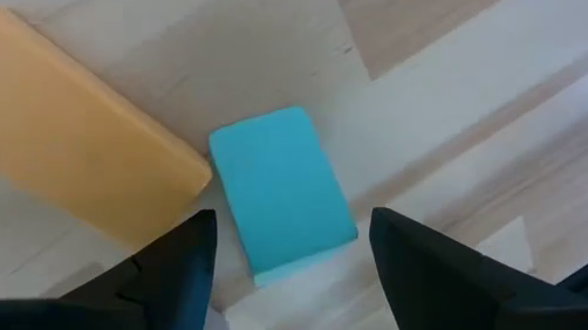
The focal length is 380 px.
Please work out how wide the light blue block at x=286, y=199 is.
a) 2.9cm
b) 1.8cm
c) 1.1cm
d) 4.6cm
a
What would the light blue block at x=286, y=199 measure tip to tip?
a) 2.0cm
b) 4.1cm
b
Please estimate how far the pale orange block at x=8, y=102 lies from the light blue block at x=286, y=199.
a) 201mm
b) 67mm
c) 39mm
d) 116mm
b
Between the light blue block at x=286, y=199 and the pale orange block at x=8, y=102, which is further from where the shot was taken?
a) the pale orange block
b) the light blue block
b
